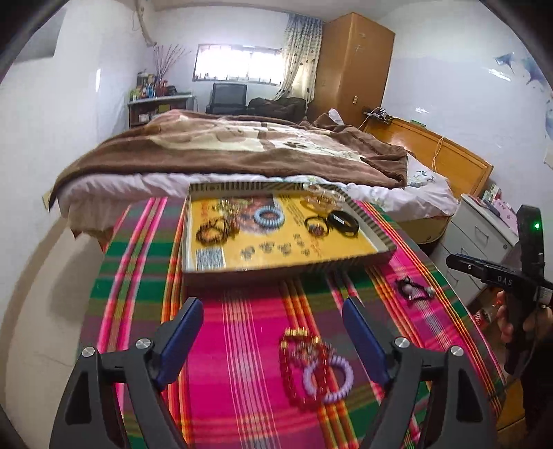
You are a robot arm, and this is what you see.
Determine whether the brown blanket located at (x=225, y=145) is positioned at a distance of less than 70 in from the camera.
Yes.
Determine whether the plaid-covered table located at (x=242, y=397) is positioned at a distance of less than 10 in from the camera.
Yes.
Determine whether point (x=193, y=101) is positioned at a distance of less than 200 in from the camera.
Yes.
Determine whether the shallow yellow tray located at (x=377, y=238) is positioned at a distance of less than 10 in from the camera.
No.
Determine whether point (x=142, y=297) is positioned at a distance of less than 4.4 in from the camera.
No.
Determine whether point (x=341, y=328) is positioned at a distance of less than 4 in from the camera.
No.
